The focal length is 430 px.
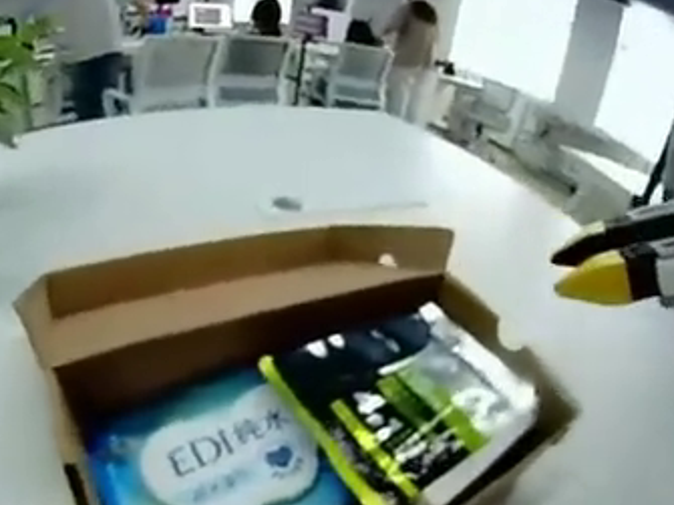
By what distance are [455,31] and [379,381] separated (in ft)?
18.147

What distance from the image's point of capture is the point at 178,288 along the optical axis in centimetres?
36.4

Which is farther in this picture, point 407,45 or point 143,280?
point 407,45

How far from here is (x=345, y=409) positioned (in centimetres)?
23.3

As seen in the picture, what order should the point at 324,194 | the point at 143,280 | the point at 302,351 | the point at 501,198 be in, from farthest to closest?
the point at 501,198, the point at 324,194, the point at 143,280, the point at 302,351

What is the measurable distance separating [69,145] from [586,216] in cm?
236.5

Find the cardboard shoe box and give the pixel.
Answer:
(194, 316)

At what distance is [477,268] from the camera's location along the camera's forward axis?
1.844 feet

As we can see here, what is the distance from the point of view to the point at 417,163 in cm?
90.6

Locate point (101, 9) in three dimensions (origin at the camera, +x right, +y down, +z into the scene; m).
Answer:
(-1.248, -1.530, 1.937)

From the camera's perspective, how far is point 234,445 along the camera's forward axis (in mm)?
219

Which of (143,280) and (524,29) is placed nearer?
(143,280)

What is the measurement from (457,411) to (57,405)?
229 mm

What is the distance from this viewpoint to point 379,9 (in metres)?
5.211

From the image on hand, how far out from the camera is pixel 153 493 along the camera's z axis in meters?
0.187

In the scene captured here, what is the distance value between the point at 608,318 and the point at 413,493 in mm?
527

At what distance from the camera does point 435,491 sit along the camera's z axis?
195 mm

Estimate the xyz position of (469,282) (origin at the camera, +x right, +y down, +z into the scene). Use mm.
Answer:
(169, 32, 524)
